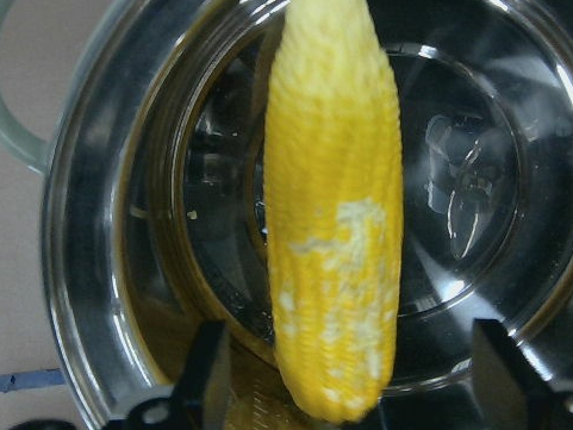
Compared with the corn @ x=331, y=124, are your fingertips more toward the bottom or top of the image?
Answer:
bottom
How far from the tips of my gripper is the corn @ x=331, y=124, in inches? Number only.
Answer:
2.6
